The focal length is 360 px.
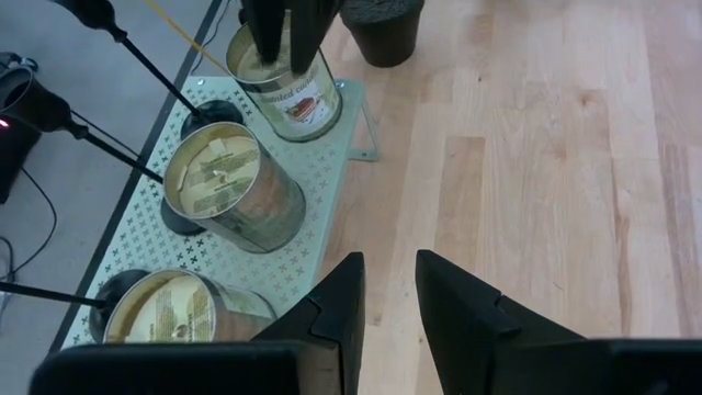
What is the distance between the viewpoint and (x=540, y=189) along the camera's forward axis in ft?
1.353

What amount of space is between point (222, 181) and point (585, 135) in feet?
1.365

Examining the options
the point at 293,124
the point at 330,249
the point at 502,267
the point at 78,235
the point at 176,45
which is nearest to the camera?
the point at 293,124

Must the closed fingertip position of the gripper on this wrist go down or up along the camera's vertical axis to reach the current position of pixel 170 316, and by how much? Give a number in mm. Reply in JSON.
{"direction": "down", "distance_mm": 56}

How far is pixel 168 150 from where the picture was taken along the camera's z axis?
379 millimetres

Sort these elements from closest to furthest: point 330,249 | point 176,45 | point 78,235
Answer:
point 330,249 → point 78,235 → point 176,45

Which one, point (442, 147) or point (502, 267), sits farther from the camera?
point (442, 147)

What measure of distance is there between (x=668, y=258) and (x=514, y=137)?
0.660ft

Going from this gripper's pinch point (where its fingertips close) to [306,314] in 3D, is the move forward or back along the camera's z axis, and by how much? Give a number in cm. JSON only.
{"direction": "back", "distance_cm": 4.3}

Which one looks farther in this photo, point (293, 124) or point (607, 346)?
point (293, 124)

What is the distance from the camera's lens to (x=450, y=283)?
8.0cm

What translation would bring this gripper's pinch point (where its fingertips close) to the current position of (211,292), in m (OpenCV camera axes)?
(-0.097, 0.037, 0.105)

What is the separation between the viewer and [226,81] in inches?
15.70

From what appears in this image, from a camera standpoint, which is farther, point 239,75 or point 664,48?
point 664,48

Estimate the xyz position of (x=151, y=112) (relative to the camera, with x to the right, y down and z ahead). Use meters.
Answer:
(-1.038, -0.453, 1.810)

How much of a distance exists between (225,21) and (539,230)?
6.990 feet

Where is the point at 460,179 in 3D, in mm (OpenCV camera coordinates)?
(131, -26, 438)

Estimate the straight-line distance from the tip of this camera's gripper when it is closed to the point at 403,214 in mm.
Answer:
331

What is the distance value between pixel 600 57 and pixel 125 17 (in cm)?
266.8

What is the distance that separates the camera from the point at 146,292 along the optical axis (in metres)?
0.235

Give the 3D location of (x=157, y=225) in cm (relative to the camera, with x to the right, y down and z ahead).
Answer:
(-19.1, 2.4, 34.3)

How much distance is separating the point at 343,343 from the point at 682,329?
42.3 centimetres

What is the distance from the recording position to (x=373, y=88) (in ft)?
1.716

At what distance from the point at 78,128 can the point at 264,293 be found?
0.174 metres

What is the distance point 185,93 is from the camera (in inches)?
16.04

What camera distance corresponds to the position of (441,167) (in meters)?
0.451

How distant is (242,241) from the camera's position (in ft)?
0.915
